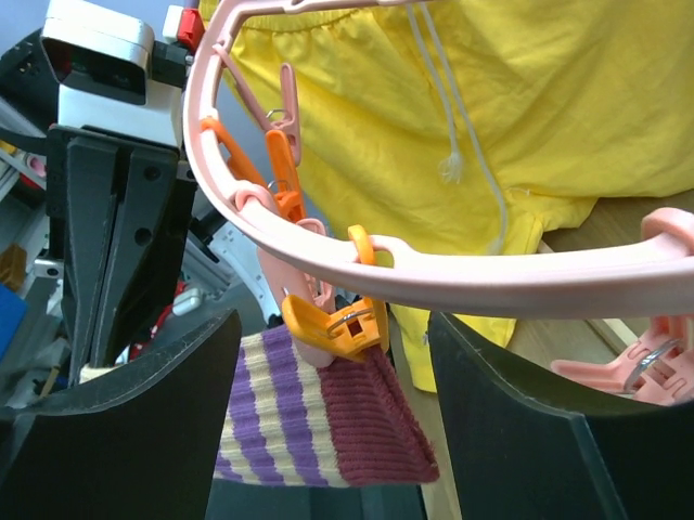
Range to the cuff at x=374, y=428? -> ~17.6 centimeters.
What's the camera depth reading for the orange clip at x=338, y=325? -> ~16.1 centimeters.
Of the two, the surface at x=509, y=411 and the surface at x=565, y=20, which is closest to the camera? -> The surface at x=509, y=411.
